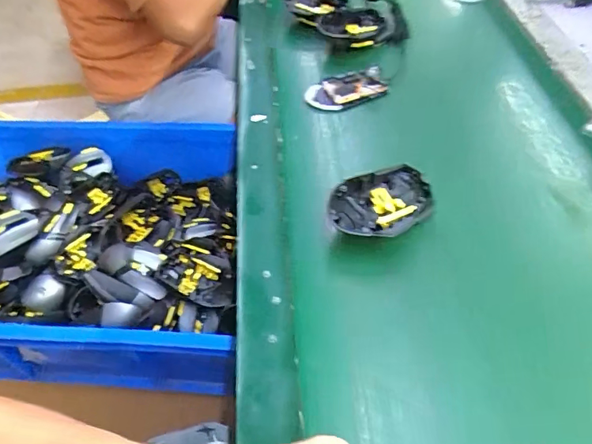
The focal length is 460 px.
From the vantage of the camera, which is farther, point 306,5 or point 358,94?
point 306,5

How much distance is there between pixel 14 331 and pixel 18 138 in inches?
18.33

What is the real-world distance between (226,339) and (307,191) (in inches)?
8.52

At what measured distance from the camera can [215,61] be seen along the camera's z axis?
1062 millimetres

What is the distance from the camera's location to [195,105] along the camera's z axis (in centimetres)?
95.1

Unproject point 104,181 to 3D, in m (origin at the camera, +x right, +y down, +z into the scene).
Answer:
(-0.348, -0.073, 0.839)

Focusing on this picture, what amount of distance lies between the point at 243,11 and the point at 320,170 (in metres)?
0.468

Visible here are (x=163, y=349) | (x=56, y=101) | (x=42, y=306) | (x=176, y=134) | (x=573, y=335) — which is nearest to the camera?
(x=573, y=335)

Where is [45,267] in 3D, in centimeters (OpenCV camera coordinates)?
(-38.3, 7.0, 70.5)

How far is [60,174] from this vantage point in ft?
2.807

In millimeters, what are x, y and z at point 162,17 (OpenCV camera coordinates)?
(-225, -345, 778)

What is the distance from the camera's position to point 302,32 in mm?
750

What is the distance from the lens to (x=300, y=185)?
0.536 m

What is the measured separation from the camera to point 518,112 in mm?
585

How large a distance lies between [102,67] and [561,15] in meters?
0.830

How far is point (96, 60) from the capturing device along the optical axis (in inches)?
35.91

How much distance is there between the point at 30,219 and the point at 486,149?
0.658 m

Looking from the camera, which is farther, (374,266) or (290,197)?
(290,197)

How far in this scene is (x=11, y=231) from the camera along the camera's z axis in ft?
2.219

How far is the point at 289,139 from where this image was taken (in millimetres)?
574

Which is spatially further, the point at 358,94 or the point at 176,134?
the point at 176,134

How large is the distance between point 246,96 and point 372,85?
0.564 ft

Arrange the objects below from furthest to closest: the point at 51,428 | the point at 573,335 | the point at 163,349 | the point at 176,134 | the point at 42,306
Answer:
the point at 176,134 → the point at 42,306 → the point at 163,349 → the point at 573,335 → the point at 51,428
